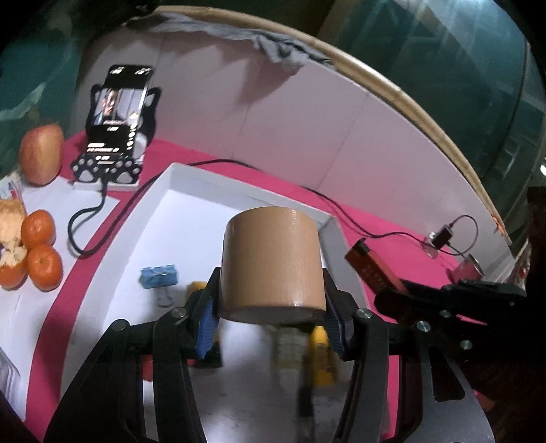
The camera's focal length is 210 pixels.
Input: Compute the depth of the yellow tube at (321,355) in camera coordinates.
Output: About 0.165 m from the camera.
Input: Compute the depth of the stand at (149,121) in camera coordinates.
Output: About 0.258 m from the camera.
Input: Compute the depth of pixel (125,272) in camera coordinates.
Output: About 0.159 m from the camera.
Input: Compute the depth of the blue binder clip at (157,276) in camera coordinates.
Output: About 0.162 m from the camera.
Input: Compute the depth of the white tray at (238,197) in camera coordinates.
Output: About 0.290 m from the camera.
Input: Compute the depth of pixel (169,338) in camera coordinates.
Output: About 0.059 m from the camera.
